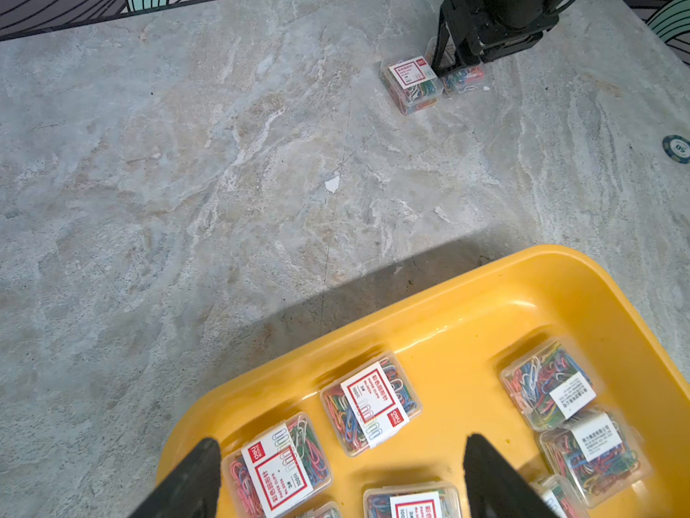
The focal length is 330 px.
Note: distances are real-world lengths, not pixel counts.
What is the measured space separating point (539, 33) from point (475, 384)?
328 mm

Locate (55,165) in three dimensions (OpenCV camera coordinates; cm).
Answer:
(-29.5, -8.9, 32.9)

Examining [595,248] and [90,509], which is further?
[595,248]

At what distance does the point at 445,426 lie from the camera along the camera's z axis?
10.74 inches

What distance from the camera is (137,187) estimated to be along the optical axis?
0.330 meters

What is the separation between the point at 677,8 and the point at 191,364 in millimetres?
808

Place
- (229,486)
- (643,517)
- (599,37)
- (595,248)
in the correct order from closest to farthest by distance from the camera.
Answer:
(229,486)
(643,517)
(595,248)
(599,37)

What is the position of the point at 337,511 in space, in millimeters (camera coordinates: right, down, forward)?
(-5, 166, 229)

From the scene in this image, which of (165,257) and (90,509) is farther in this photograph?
(165,257)

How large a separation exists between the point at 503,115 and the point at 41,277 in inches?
20.52

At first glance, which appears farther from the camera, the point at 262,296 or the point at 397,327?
the point at 262,296

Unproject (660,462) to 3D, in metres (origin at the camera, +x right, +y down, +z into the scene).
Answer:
(0.248, 0.149, 0.257)

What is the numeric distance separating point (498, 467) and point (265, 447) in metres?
0.199

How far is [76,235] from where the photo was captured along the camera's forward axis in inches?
12.03

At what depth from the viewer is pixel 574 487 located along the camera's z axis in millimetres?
249

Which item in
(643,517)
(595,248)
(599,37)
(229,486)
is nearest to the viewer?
(229,486)

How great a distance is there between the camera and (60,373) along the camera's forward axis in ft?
0.863

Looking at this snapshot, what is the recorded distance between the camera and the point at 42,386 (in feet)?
0.847

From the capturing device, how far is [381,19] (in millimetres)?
457

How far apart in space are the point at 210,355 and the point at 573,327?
0.323 meters

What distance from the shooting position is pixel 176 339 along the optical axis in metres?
0.282

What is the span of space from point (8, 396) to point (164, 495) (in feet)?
0.972

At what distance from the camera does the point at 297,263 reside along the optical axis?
318 mm
